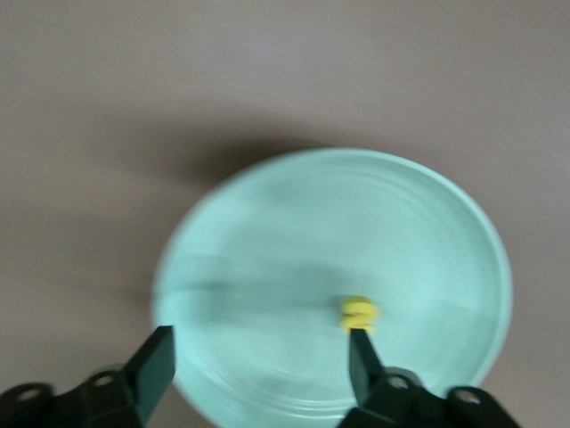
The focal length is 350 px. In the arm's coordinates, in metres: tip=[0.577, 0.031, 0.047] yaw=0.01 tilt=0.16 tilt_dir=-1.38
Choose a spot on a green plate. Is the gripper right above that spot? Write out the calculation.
Green plate: pixel (295, 232)
Going straight down, the gripper lands at: (266, 294)
Gap right in the picture ≈ 0.017 m
Gap up in the picture ≈ 0.040 m
Picture right, in the arm's axes = (cos(yaw), sin(yaw)) = (cos(0.01), sin(0.01)) = (1.000, 0.010)
Picture up, in the arm's axes = (-sin(yaw), cos(yaw)) = (-0.010, 1.000)
Move = gap right · picture right + gap up · picture up = 0.017 · (1.000, 0.010) + 0.040 · (-0.010, 1.000) = (0.017, 0.040) m
New position = tip + move = (0.577, 0.031) + (0.017, 0.040) = (0.594, 0.071) m
Length of the move = √(0.017² + 0.040²) = 0.043 m
Lined up (within 0.02 m)? 0.043 ≥ 0.02, so no
